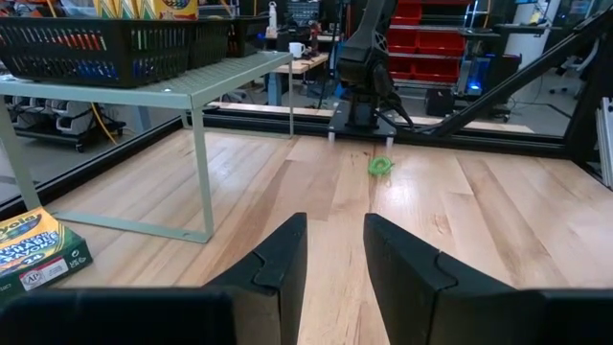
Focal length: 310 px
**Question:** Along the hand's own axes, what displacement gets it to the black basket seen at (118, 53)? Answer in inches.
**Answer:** left: 6.4, up: 2.5, forward: 6.6

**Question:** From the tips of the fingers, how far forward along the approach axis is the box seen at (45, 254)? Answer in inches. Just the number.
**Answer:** 5.1

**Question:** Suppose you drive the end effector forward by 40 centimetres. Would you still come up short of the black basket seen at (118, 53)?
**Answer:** No

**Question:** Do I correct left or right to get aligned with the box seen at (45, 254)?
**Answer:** left

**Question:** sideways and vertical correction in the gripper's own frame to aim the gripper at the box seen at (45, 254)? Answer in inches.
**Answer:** left: 9.4, down: 3.9

